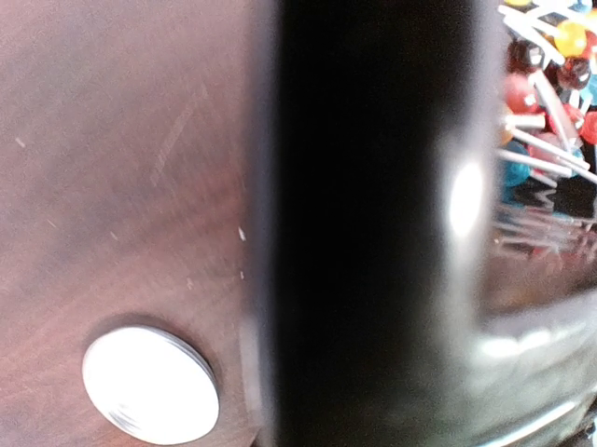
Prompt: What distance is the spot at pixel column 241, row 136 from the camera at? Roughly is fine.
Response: 15 centimeters

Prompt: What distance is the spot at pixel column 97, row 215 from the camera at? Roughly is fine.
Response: 15 centimeters

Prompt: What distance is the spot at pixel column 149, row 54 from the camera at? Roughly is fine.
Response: 14 centimeters

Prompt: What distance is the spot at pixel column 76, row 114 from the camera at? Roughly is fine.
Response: 13 centimeters

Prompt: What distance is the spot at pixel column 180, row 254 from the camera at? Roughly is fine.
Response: 16 centimeters

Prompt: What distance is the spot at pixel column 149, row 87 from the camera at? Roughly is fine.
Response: 14 centimeters

